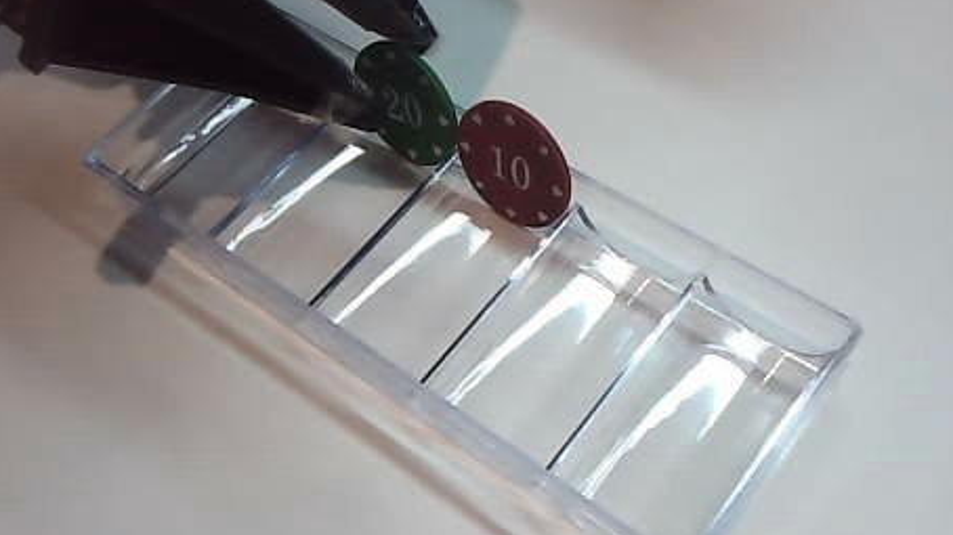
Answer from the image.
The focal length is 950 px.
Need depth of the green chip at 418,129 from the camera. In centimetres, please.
Somewhere near 27.5 centimetres.
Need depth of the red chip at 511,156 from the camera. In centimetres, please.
Somewhere near 25.7 centimetres.
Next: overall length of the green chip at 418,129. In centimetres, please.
Around 3.7 centimetres, longest side.
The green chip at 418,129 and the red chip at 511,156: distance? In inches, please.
Around 1.4 inches.
